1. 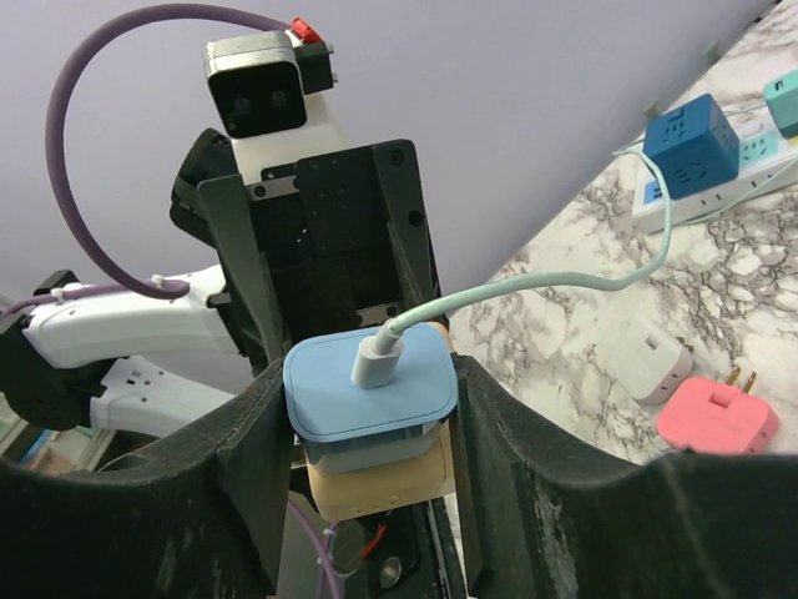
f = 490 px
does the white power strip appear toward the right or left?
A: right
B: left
A: right
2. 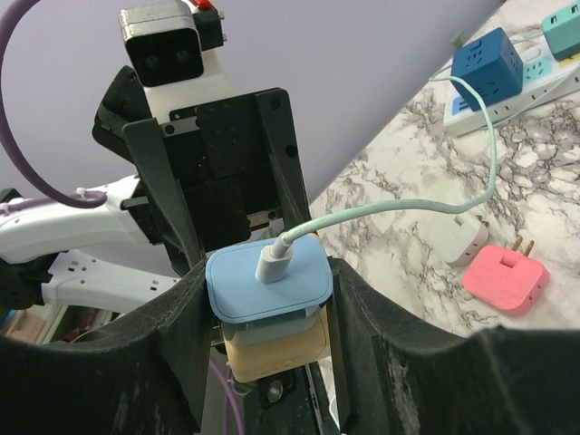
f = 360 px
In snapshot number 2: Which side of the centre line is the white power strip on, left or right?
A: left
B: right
B: right
